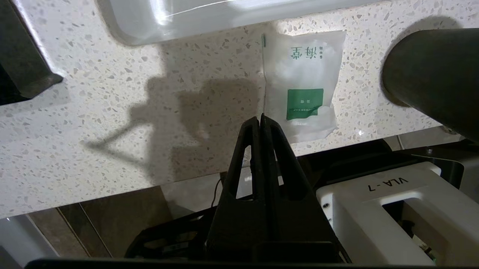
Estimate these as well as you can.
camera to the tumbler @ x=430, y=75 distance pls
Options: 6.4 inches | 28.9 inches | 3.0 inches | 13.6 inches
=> 6.4 inches
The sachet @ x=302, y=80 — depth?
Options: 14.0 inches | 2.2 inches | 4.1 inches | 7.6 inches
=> 7.6 inches
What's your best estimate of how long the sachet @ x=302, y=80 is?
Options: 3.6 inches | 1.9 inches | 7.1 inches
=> 3.6 inches
